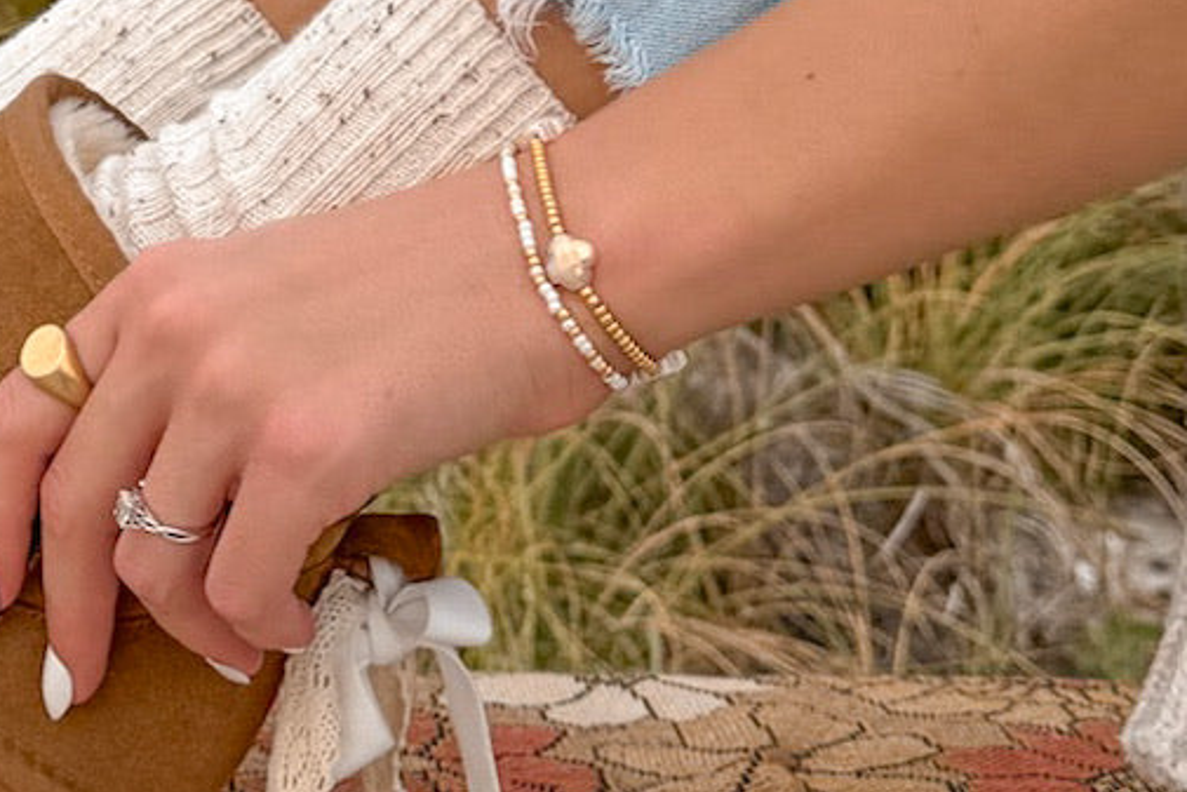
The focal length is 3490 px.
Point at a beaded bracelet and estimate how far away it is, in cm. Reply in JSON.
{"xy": [548, 287], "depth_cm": 77.9}
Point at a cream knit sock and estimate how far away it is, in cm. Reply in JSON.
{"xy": [330, 111], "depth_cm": 87.2}
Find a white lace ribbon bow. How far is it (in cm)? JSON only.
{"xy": [370, 717], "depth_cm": 86.2}
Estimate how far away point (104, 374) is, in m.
0.801
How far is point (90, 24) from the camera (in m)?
0.992
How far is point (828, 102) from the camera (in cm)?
75.4
